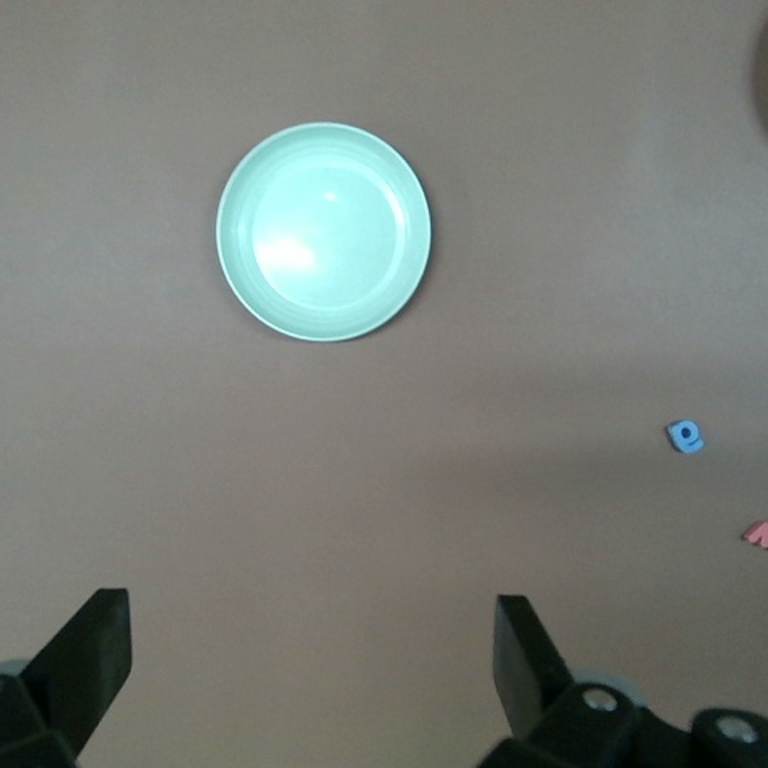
Q1. What would you say the width of the green plate is? Answer in a sentence.
A1. For the green plate, the width is 20.1 cm.

Q2. I want to know how far the green plate is from the camera. Answer in a sentence.
A2. The estimated depth of the green plate from the camera is 59.5 cm.

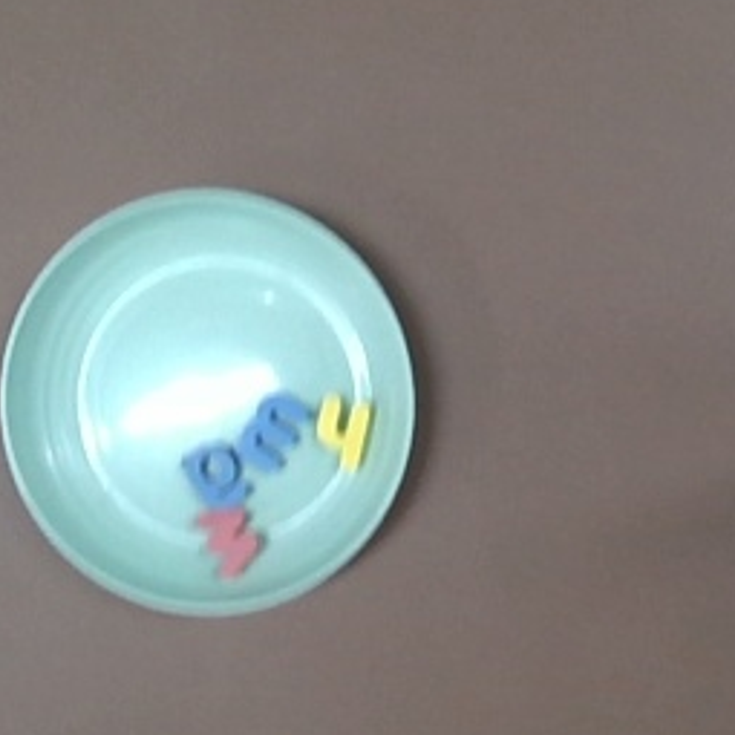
Q3. I want to know how far the green plate is from the camera. Answer in a sentence.
A3. The estimated depth of the green plate from the camera is 55.0 cm.

